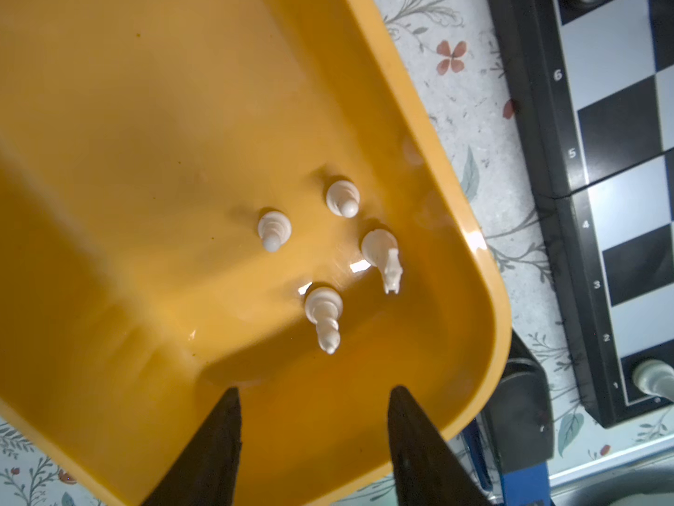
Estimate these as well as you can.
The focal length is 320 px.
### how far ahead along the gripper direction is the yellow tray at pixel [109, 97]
86 mm more.

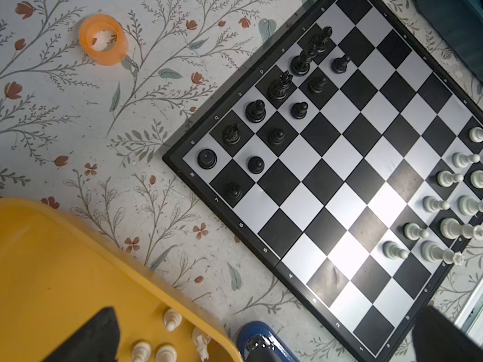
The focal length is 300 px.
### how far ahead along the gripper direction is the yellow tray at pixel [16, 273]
127 mm more.

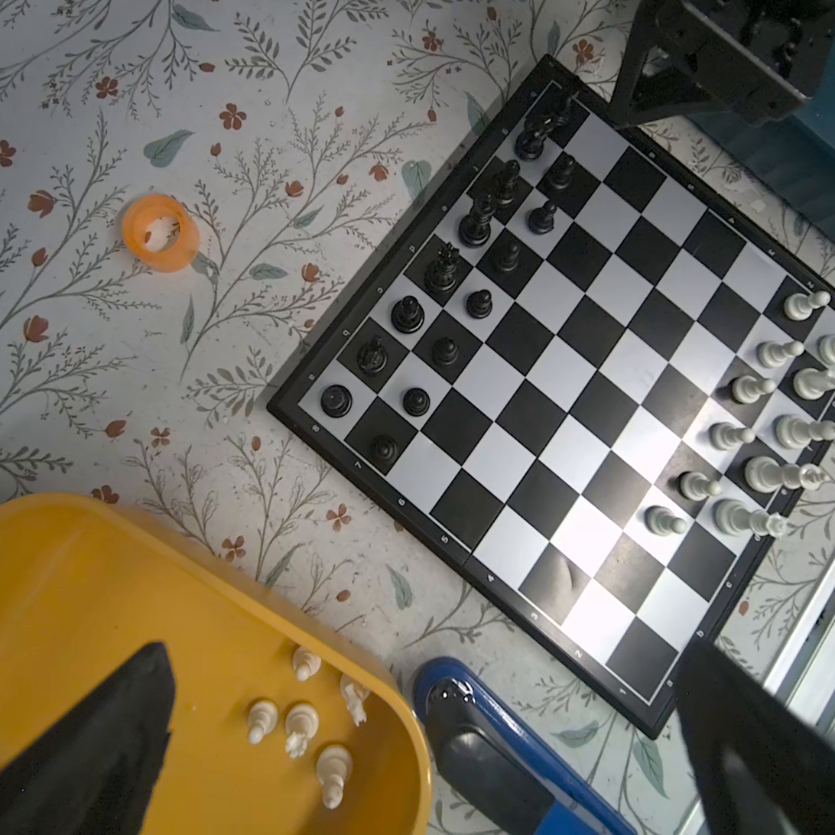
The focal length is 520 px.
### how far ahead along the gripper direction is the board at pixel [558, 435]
198 mm more.

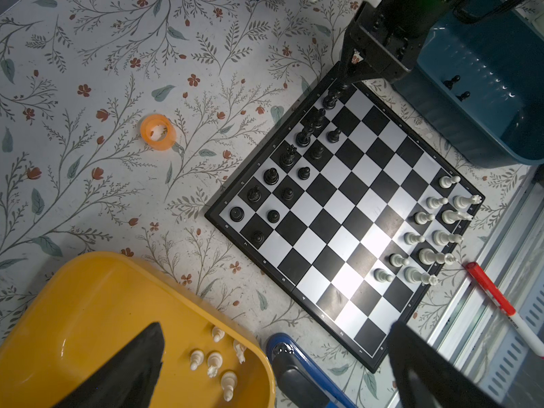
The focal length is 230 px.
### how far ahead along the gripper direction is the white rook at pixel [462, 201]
220 mm more.

